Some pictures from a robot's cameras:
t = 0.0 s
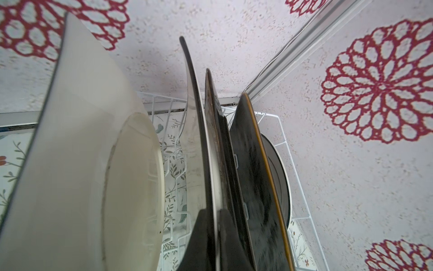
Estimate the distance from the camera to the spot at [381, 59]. Roughly 29.2 cm from the viewpoint.
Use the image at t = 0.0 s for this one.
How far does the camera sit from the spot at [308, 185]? Somewhere near 44.1 cm.
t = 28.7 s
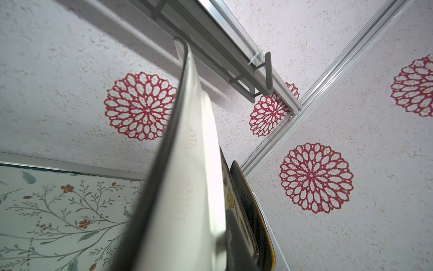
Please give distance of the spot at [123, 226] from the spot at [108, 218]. Somewhere around 3.1 cm.
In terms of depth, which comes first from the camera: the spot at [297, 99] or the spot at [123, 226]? The spot at [123, 226] is nearer the lens.
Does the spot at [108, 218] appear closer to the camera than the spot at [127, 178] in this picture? Yep
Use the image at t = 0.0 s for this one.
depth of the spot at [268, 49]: About 38.3 cm.
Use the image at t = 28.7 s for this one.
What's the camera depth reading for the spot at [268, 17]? About 34.6 cm.
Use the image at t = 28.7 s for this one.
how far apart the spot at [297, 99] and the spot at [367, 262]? About 45.5 cm.
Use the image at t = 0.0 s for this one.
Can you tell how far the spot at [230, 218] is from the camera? Around 8.2 cm.
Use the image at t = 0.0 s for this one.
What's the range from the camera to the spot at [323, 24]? It's roughly 33.5 cm from the lens.
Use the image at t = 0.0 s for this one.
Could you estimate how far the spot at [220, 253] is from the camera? 7.0 cm, roughly.
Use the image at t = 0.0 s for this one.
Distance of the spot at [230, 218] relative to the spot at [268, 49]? Roughly 40.4 cm.
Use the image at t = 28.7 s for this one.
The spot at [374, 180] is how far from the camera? The depth is 39.8 cm.
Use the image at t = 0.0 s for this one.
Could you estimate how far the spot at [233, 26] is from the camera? 28.1 cm.
